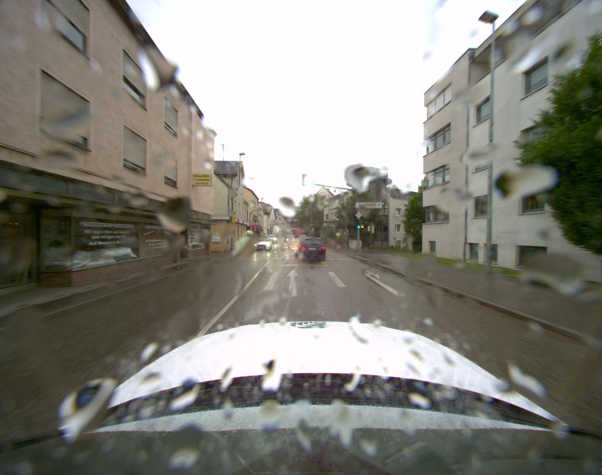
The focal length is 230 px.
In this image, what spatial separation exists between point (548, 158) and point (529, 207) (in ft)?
19.4

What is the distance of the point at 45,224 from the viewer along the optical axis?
6305 mm

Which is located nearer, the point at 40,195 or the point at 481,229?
the point at 40,195

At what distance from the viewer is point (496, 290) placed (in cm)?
592

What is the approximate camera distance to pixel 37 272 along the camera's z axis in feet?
20.4

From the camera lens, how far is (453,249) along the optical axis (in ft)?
53.0

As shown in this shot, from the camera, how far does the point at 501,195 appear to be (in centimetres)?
1257

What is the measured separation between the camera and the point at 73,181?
245 inches

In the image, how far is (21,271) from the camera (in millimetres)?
5890

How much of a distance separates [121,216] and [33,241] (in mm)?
2437

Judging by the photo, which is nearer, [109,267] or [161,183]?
[109,267]

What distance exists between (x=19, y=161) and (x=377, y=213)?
37.0 meters

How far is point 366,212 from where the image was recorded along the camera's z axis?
38.6m

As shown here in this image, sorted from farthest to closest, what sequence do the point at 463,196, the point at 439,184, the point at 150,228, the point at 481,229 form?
1. the point at 439,184
2. the point at 463,196
3. the point at 481,229
4. the point at 150,228

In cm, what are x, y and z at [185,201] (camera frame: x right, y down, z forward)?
(-707, -204, 1330)

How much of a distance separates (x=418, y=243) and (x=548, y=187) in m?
18.8

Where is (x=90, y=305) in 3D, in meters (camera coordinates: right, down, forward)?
(-5.01, 1.59, 5.25)

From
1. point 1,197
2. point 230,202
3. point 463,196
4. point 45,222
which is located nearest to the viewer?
point 1,197

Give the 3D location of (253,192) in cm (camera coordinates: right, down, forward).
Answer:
(-998, -828, 4354)

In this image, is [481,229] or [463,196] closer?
[481,229]

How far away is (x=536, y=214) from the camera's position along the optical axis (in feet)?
35.3

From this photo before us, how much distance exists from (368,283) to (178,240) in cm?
1049

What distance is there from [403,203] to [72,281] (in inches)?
1894
